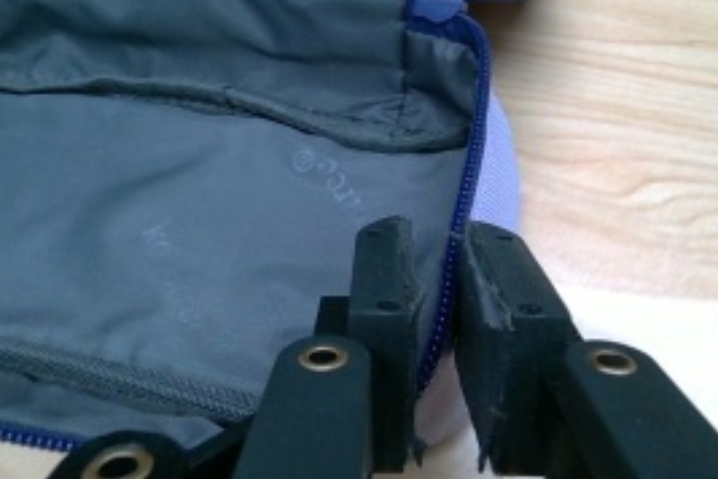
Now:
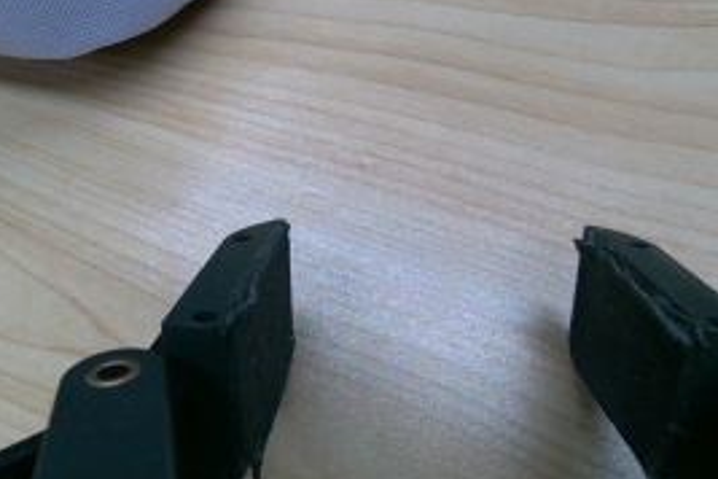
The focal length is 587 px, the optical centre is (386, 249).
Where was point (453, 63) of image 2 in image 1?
hidden
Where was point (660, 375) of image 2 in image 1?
on the gripper
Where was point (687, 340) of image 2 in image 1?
on the gripper
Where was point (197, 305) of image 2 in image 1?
on the gripper
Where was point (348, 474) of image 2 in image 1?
out of view
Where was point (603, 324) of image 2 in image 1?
on the gripper
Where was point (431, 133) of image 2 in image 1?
hidden
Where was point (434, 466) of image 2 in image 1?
out of view
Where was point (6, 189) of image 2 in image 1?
out of view
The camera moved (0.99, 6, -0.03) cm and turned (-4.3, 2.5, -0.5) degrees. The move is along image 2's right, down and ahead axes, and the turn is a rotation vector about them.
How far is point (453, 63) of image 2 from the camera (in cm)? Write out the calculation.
Same point in image 1: hidden, so can't triangulate
Depth by eye: about 14.3 cm
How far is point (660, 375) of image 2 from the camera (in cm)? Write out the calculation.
Same point in image 1: it moves with the camera, so can't triangulate
Depth by eye: about 7.0 cm
